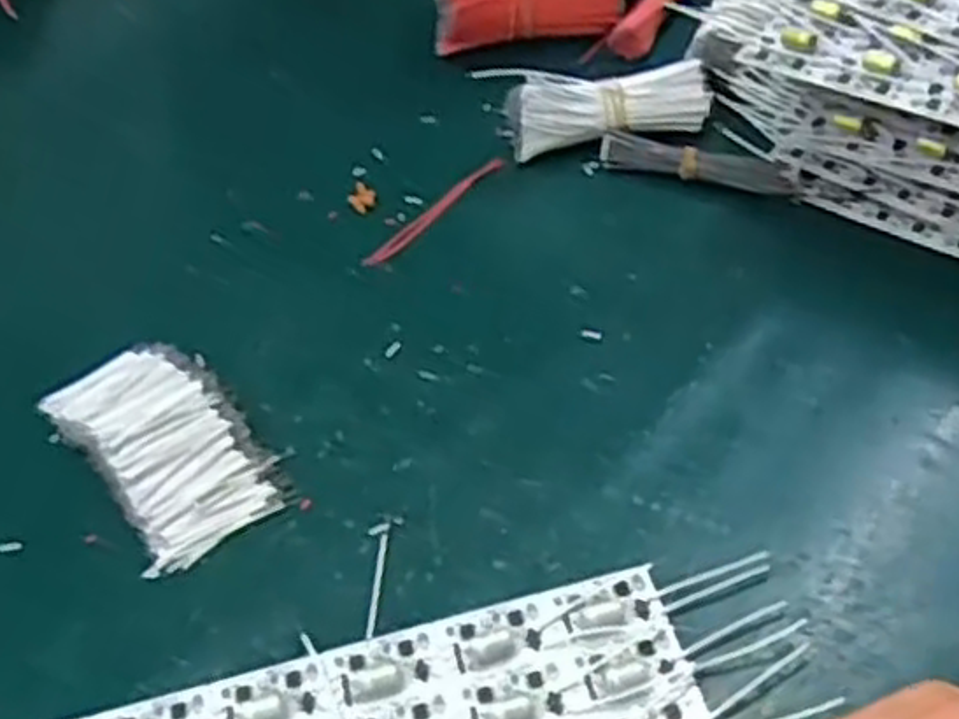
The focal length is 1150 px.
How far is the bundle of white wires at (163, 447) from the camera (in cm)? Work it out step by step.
Opposite edges: (108, 360), (222, 542)
Physical size: about 7.6 cm
Apparent size = sqrt((222 - 108)^2 + (542 - 360)^2) = 215 px
Distance = focal length * physical size / apparent size = 1150 * 7.6 / 215 = 40.7 cm
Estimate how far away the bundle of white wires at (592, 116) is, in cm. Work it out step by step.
Opposite edges: (506, 120), (710, 86)
Physical size: about 9.3 cm
Apparent size = sqrt((710 - 506)^2 + (120 - 86)^2) = 207 px
Distance = focal length * physical size / apparent size = 1150 * 9.3 / 207 = 51.7 cm
